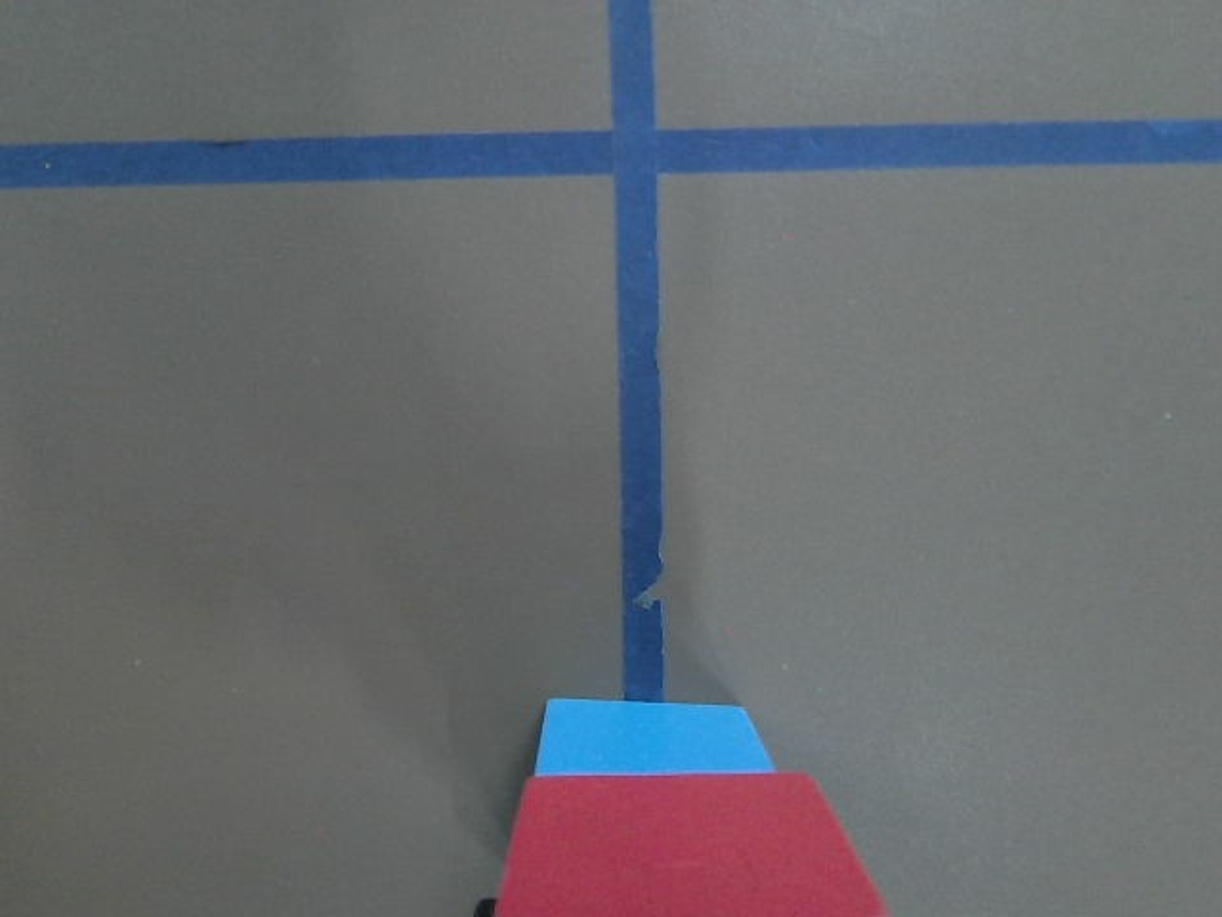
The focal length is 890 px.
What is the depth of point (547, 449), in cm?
21.0
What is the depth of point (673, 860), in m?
0.127
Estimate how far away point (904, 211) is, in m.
0.207
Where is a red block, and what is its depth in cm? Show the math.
Pixel: (688, 849)
Opposite edges: (510, 845), (850, 845)
Span in the image = 850 - 510 = 340 px
Physical span ≈ 5.0 cm
Distance = focal length * physical span / span in the image = 890 * 5.0 / 340 = 13.1 cm
